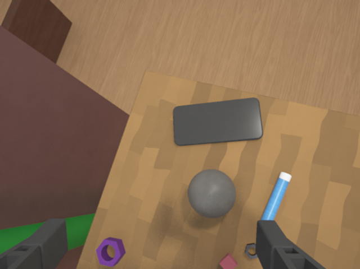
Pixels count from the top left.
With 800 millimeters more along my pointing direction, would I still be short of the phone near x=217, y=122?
no
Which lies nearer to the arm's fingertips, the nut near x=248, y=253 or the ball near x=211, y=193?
the ball
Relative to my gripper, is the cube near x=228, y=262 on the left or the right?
right
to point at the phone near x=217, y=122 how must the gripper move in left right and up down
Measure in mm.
right: 68 millimeters and up: 11 millimeters
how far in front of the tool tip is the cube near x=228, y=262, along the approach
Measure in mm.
about 232 millimeters
